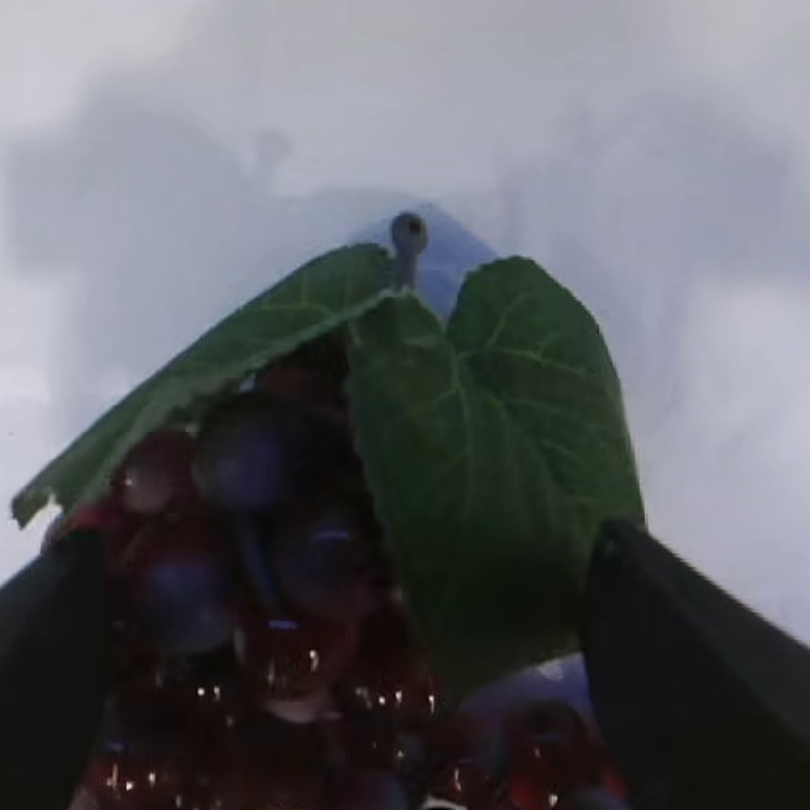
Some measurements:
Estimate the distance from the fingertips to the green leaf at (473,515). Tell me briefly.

The gap is 23 millimetres.

